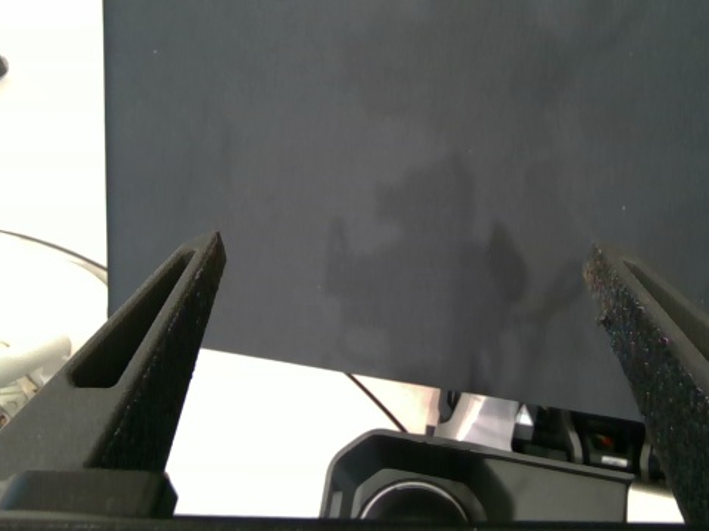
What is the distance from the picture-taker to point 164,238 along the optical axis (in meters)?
0.34

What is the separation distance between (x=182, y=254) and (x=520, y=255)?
24.6cm

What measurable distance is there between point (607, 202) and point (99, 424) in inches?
11.85

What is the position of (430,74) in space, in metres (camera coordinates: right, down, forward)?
(0.047, -0.118, 0.294)

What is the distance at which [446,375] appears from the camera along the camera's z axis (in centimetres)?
33.3

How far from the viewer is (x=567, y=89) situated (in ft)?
0.93

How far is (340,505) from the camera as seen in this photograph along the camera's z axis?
372 millimetres

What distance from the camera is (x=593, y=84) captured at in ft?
0.92

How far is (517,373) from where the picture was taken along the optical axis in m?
0.32

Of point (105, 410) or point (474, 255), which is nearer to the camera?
point (105, 410)

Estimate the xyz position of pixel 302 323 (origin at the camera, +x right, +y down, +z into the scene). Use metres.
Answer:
(-0.037, 0.042, 0.343)

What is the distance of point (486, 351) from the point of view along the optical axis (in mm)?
325

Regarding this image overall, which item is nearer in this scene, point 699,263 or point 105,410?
point 105,410

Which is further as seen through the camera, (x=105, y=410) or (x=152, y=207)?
(x=152, y=207)

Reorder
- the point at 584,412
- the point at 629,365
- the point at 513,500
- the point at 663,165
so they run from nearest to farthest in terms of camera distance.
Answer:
the point at 629,365 → the point at 663,165 → the point at 584,412 → the point at 513,500

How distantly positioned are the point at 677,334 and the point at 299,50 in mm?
278

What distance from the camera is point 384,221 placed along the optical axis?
1.044 ft

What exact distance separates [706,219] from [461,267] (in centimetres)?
15.0

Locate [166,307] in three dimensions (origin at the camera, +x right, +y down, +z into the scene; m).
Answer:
(-0.037, 0.008, 0.094)

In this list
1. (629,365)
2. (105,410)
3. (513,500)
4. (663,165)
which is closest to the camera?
(105,410)

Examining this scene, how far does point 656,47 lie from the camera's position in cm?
27.0

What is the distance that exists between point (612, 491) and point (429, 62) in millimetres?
338

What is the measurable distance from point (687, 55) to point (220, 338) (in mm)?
349
